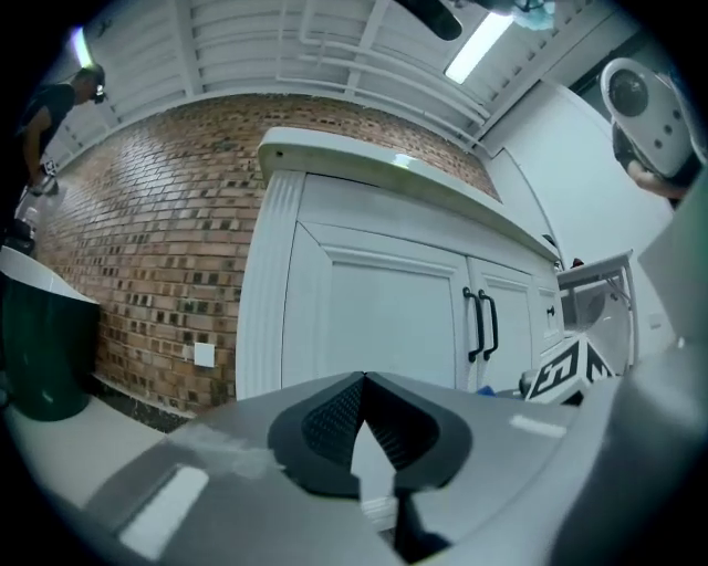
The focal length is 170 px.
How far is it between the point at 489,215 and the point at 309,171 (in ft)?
1.18

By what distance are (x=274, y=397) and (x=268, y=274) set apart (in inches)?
5.48

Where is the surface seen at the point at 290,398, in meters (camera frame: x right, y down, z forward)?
(-0.034, 0.053, 0.068)

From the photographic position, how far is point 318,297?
0.18 m

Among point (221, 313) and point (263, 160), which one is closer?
point (263, 160)

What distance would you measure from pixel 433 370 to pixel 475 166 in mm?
2220

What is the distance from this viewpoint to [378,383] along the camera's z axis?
0.291ft

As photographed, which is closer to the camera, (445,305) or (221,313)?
(445,305)

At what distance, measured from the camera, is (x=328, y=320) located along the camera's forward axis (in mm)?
184

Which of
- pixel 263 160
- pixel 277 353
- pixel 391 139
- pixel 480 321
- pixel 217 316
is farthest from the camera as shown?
pixel 391 139

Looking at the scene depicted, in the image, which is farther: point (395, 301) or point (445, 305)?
point (445, 305)

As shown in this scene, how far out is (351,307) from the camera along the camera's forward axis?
19.7cm

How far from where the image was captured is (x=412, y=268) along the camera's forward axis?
0.770 ft

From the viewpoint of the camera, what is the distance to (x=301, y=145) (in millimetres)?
173

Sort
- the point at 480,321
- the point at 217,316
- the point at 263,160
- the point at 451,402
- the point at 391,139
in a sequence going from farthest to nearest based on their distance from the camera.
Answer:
the point at 391,139, the point at 217,316, the point at 480,321, the point at 263,160, the point at 451,402

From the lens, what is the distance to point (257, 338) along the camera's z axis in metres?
0.15

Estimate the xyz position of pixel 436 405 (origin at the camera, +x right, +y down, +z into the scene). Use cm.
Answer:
(3.4, 5.2, 6.2)

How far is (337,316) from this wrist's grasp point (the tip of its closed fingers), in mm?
89

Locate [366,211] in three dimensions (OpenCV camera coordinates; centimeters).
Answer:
(0.9, -11.3, 23.0)

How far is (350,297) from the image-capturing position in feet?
0.65

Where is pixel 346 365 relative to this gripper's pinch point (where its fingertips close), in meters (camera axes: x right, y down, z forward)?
(-0.023, 0.034, 0.070)

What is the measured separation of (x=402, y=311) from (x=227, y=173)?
106.5 cm

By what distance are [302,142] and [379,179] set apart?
126mm

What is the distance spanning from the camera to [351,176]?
0.747 feet

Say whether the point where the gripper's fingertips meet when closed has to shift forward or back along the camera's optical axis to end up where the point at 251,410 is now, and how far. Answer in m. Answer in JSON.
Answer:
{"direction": "back", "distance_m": 0.056}

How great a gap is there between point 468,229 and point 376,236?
0.701 ft

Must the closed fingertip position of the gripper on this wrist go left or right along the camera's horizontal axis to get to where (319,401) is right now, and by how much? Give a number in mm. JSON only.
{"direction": "left", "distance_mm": 27}
